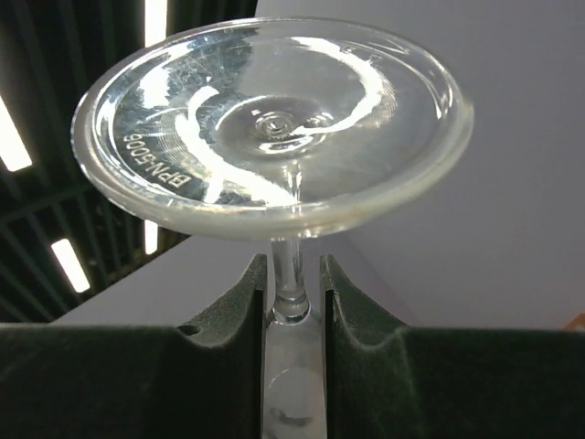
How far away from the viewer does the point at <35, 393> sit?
31 millimeters

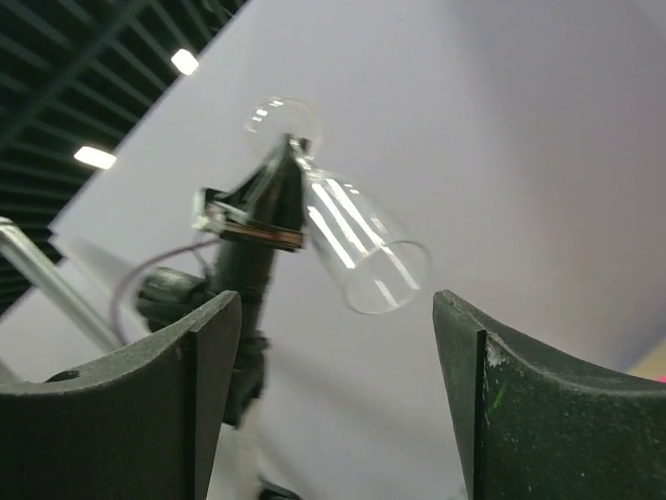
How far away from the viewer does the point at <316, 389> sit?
752 millimeters

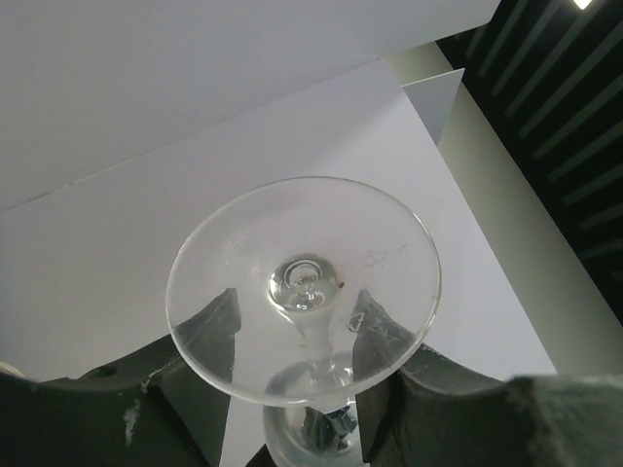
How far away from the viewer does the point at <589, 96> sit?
1684 millimeters

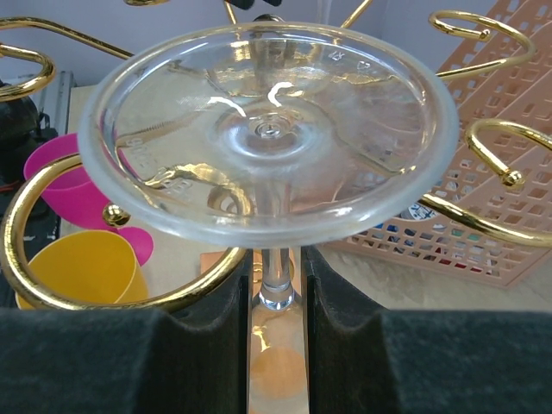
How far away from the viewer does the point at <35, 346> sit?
33 millimeters

